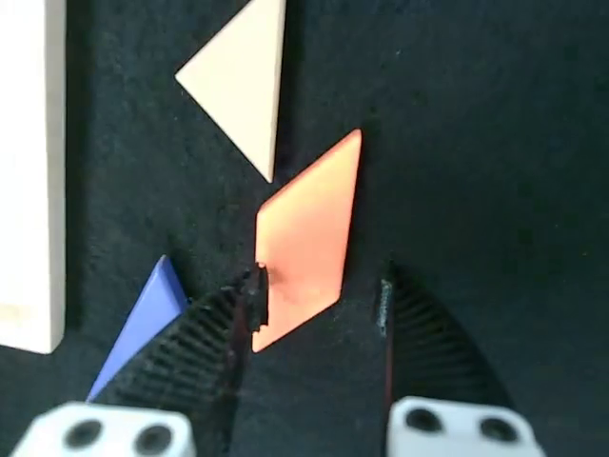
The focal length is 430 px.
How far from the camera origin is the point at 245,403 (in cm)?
16.1

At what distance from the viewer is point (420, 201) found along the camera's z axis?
126mm

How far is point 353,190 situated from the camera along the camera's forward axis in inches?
4.81

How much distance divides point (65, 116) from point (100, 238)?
3.7 cm

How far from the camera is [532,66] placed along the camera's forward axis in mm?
111

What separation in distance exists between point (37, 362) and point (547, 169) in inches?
7.05

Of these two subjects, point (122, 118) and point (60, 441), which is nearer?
point (60, 441)

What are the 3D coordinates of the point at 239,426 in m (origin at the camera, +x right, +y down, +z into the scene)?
(-0.023, 0.078, 0.167)

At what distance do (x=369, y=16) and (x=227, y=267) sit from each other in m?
0.08

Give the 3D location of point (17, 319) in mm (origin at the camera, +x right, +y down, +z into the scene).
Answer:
(-94, 32, 144)

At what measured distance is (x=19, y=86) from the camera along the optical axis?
112 mm

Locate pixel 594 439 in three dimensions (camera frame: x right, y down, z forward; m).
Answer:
(0.113, 0.083, 0.163)

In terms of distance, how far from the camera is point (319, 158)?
0.12 metres

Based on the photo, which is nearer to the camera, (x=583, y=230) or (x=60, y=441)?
(x=60, y=441)

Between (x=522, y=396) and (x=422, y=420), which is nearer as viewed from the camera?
(x=422, y=420)

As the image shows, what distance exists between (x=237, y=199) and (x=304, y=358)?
0.06 metres

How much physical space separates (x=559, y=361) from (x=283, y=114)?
125mm

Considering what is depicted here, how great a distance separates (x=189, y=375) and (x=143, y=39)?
0.270ft

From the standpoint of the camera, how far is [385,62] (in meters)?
0.11

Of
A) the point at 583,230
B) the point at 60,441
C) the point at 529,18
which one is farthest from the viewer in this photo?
the point at 583,230

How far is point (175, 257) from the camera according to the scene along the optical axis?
0.14m

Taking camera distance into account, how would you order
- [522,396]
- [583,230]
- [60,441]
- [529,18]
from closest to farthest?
[60,441], [529,18], [583,230], [522,396]

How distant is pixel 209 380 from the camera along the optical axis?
3.47 inches
